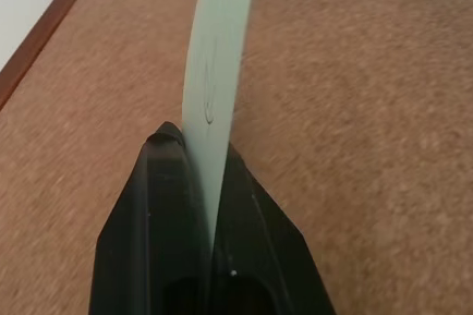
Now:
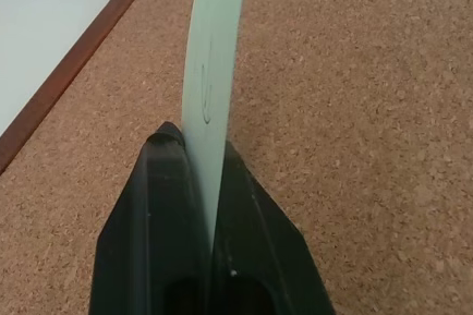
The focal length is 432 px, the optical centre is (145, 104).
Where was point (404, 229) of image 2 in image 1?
[368, 279]
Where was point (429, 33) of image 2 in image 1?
[366, 43]
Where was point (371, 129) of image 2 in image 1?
[317, 158]
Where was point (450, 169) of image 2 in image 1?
[409, 199]
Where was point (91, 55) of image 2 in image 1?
[8, 96]
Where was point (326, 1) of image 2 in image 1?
[256, 17]
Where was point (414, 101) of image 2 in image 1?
[360, 123]
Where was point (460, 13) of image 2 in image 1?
[394, 20]
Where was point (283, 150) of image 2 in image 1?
hidden
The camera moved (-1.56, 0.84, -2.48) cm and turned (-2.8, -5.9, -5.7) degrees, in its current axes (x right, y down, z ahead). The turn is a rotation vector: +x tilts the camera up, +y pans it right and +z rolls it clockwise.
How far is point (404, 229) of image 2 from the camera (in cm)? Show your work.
Match in image 1: (368, 279)
Lens distortion: small
Without the rotation = (368, 279) rotated by (2.8, 5.9, 5.7) degrees = (404, 288)
Parallax in y = 288 - 229 = 59 px
Pixels from centre = 288 - 104 = 184 px
Depth = (focal length * move down - pixels from centre * move ahead) / parallax = (432 * 0.84 - 184 * (-2.48)) / 59 = (362.88 - (-456.32)) / 59 = 819.2 / 59 = 13.9 cm
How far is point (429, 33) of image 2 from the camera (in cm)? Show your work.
Match in image 1: (366, 43)
Lens distortion: too large to triangulate
Depth: about 18.6 cm
